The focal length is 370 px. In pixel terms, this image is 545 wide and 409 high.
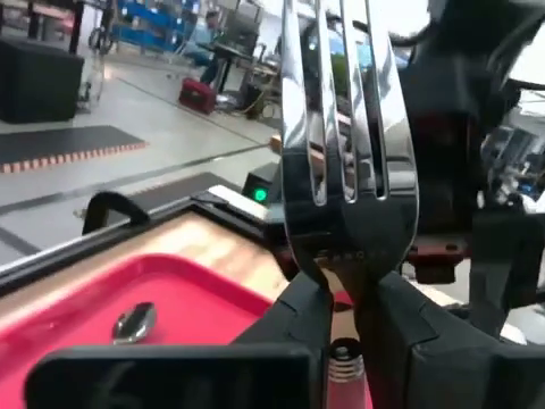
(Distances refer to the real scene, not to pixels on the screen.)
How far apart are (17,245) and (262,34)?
4575 millimetres

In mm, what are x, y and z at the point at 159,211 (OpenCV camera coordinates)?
(-199, 13, 679)

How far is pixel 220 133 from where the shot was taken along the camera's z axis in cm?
463.5

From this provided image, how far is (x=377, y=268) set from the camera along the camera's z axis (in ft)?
0.266

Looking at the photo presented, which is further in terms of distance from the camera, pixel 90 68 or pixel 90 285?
pixel 90 68

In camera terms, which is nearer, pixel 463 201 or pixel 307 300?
pixel 307 300

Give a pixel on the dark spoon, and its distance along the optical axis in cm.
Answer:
(132,322), 43.0 cm

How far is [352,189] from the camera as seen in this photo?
79 millimetres

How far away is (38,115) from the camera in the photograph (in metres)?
3.010

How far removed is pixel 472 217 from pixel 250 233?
56.6 centimetres

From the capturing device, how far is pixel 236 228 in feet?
2.410

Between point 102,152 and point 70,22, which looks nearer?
point 102,152

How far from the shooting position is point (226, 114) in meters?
5.531

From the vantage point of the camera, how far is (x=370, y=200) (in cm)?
7.9

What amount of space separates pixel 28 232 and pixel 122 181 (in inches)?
33.72

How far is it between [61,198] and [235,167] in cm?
177.0

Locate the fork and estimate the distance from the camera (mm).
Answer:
(336, 135), 80 mm

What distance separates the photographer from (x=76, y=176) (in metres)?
2.470

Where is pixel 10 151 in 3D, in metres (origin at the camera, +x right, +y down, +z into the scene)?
(-1.631, -0.331, 2.476)
